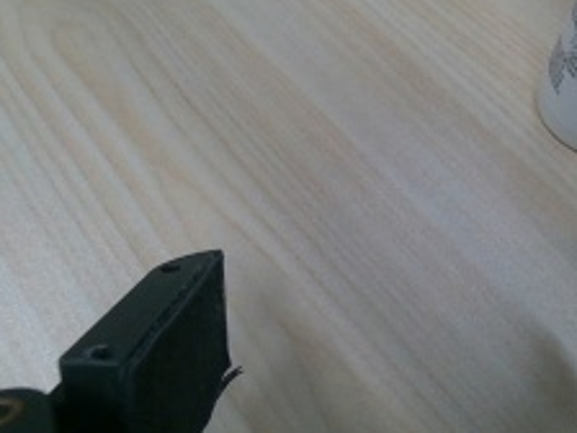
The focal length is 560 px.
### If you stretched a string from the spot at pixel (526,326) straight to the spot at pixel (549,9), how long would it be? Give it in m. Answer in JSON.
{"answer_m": 0.089}

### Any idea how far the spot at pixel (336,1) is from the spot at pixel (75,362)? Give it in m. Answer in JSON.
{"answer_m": 0.120}

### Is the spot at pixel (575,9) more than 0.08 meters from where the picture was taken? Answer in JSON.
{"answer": true}

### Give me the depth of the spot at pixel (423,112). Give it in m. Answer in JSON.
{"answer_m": 0.134}

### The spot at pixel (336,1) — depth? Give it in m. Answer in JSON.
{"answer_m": 0.152}

